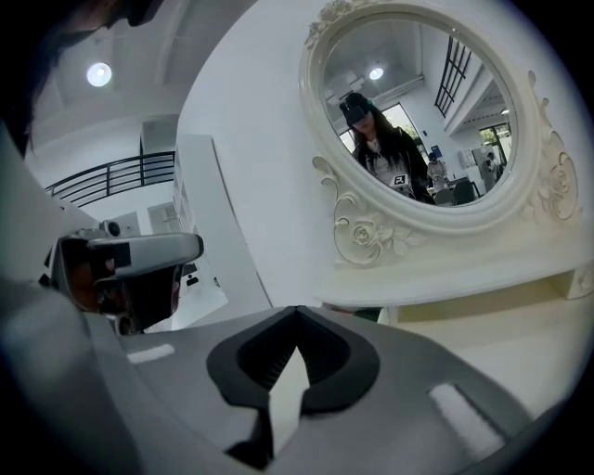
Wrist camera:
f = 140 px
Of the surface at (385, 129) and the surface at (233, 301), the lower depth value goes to the surface at (385, 129).
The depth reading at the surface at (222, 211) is 81.0 cm.
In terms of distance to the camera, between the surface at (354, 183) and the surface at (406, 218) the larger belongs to the surface at (354, 183).
